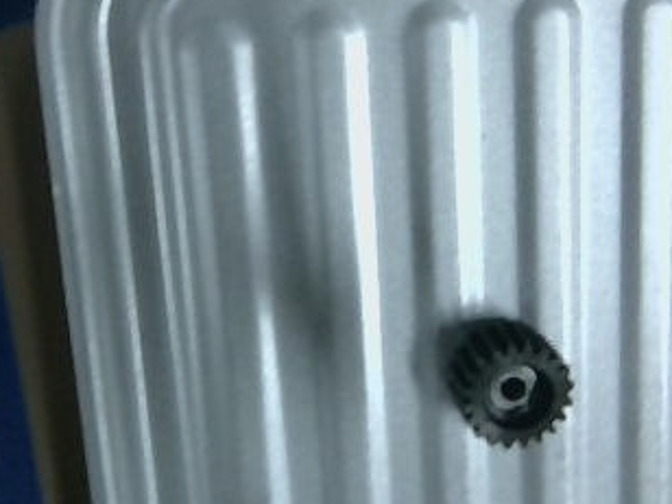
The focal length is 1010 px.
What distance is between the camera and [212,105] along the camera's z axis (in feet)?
0.596

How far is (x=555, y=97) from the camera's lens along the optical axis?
18.8cm

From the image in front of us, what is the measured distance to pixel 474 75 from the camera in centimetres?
18.5

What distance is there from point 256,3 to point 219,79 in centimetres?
1.5

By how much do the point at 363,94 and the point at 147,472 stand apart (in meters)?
0.085

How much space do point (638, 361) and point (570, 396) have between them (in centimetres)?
1.5

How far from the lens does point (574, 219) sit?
19.6cm

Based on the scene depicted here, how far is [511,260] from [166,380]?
0.070m

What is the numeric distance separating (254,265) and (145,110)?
0.036 metres

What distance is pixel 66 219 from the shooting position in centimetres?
17.8

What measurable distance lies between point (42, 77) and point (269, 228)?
0.050 metres

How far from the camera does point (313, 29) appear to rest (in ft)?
0.589

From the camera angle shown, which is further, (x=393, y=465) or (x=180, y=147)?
(x=393, y=465)

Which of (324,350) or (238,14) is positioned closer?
(238,14)

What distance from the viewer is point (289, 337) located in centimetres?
19.6

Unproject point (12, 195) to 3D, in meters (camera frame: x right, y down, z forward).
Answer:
(-0.060, -0.010, 0.184)

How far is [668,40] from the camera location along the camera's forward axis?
188 millimetres

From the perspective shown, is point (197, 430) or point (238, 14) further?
point (197, 430)

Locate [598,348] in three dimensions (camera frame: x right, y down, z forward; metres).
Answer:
(0.052, 0.019, 0.204)

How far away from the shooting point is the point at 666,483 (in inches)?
8.42

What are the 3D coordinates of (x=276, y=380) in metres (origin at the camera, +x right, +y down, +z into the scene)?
(-0.012, 0.025, 0.198)
